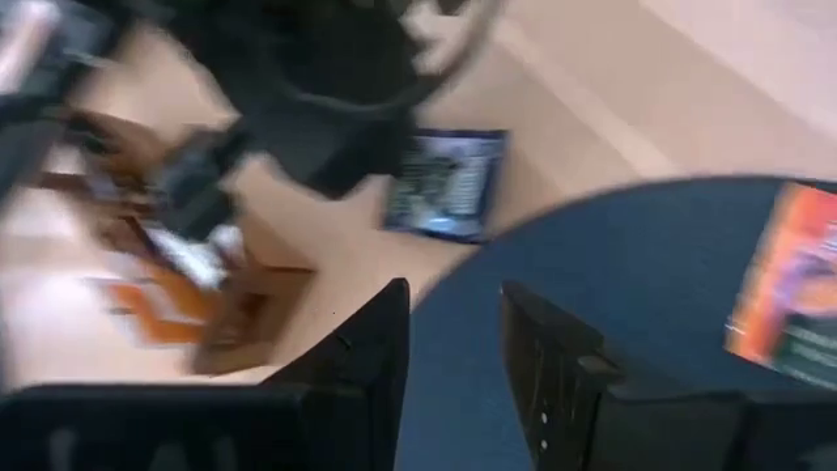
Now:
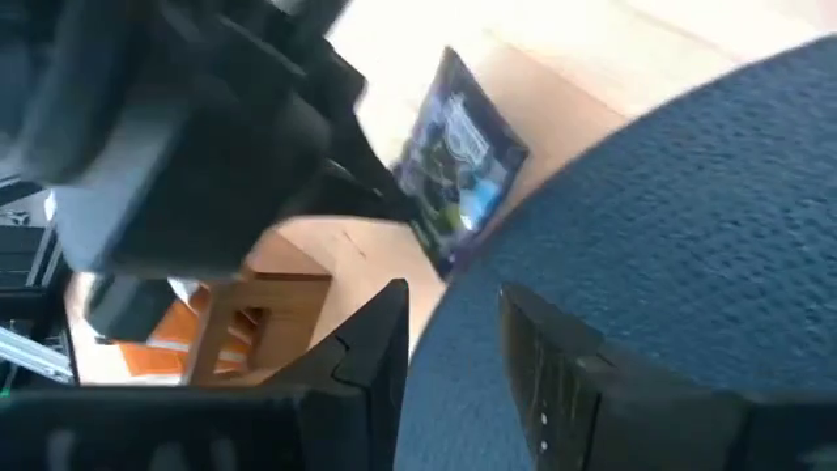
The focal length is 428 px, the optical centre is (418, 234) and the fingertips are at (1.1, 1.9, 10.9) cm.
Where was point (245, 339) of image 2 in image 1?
[242, 318]
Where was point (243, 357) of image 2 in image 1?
[238, 332]
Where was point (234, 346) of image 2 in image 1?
[234, 323]
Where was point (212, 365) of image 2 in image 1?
[215, 338]
